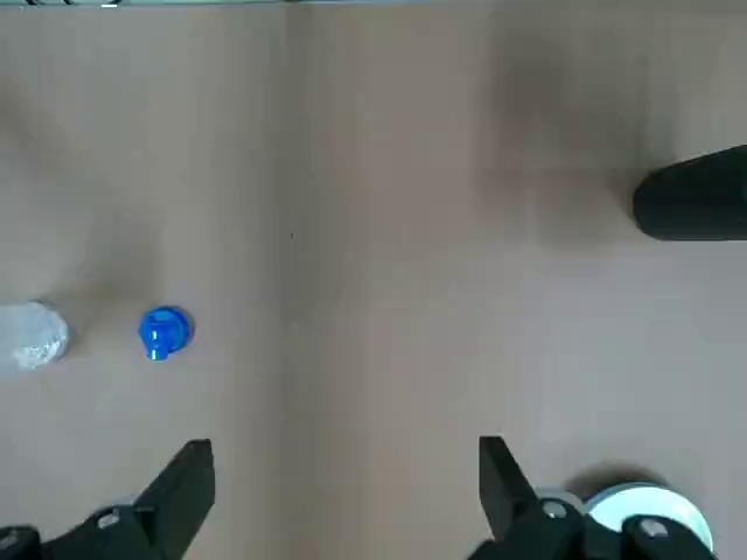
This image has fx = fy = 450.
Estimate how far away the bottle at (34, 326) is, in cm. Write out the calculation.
True span: about 9.1 cm
Endpoints: (34, 301), (34, 368)
Apparent span = 368 - 301 = 67 px
Depth = focal length * true span / apparent span = 450 * 9.1 / 67 = 61.1 cm
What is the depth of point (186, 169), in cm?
59.9
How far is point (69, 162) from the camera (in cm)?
60.0
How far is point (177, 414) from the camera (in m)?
0.625
